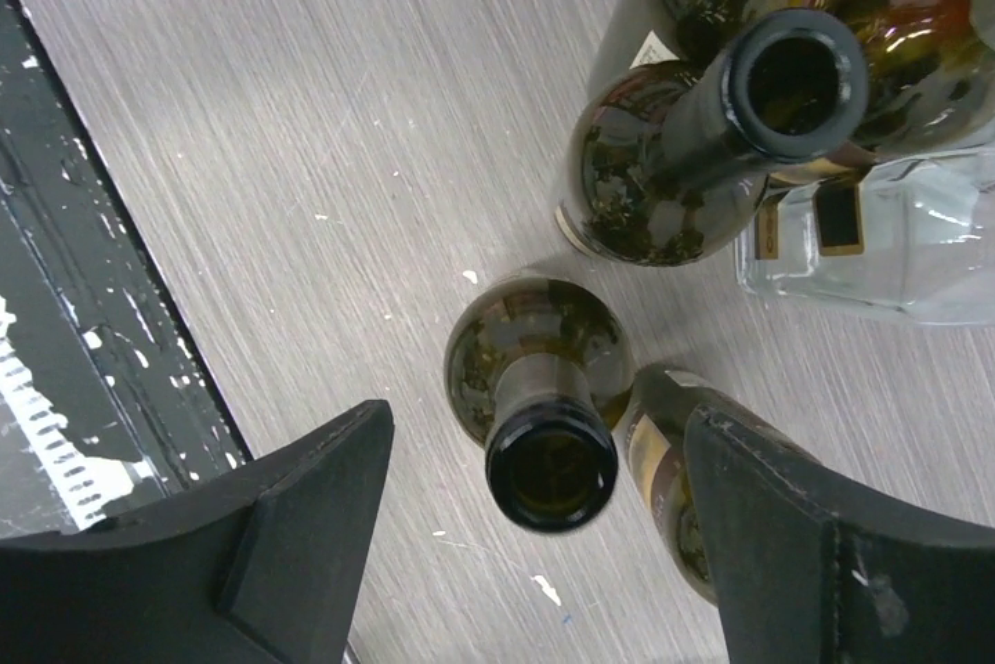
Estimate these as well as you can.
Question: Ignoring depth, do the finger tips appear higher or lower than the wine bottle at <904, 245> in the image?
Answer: lower

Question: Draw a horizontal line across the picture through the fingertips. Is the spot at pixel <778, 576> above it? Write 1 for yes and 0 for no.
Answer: 0

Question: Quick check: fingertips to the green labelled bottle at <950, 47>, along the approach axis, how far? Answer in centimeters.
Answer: 11.3

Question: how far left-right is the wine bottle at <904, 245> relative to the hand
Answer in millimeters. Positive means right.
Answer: 138

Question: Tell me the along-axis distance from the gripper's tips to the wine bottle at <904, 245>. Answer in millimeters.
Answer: 87

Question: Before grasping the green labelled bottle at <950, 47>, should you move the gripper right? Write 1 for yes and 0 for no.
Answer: 1

